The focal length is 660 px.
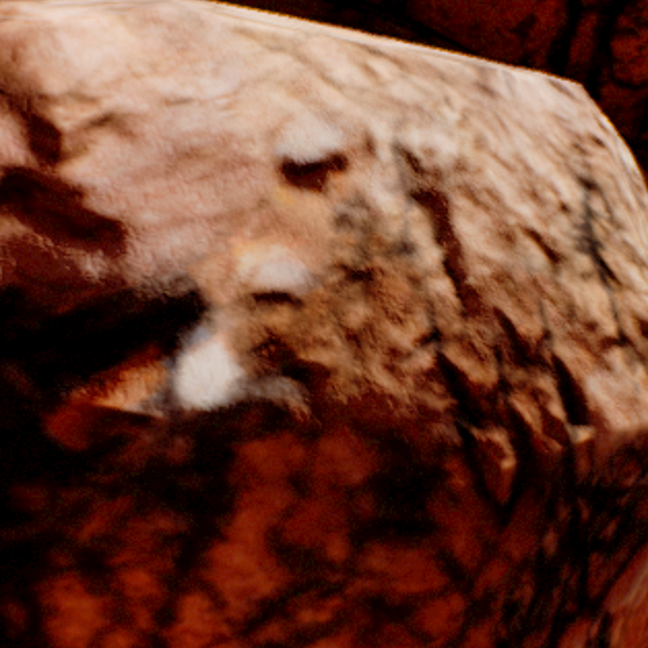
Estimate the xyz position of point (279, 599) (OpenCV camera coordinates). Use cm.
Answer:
(-26, 157, 393)

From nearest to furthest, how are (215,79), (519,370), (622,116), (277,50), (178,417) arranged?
(178,417) < (519,370) < (215,79) < (277,50) < (622,116)

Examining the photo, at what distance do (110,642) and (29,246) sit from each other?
2350mm

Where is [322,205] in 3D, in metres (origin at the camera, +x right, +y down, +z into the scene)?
(-0.01, -0.82, 4.44)

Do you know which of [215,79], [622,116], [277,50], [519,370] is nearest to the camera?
[519,370]

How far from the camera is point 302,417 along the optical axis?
11.8ft

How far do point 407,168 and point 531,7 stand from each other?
798cm

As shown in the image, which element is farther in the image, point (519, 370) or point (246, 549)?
point (519, 370)

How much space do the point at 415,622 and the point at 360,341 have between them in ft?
5.45

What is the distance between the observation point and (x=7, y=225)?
366 cm

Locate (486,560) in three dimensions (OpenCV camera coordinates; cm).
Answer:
(95, 138, 400)

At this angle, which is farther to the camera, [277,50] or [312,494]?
[277,50]

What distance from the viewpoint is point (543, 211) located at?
536 cm

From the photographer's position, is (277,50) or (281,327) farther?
(277,50)

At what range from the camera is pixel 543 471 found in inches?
164

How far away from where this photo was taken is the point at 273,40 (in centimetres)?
521

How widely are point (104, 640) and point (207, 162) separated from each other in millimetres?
2988

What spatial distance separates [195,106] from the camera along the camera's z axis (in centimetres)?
456

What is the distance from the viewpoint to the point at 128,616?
3.95 meters

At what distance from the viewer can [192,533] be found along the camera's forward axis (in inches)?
147

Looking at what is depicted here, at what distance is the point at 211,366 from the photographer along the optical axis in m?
3.59

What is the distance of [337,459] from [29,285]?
6.18 ft

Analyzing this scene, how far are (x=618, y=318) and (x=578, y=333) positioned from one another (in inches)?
23.5
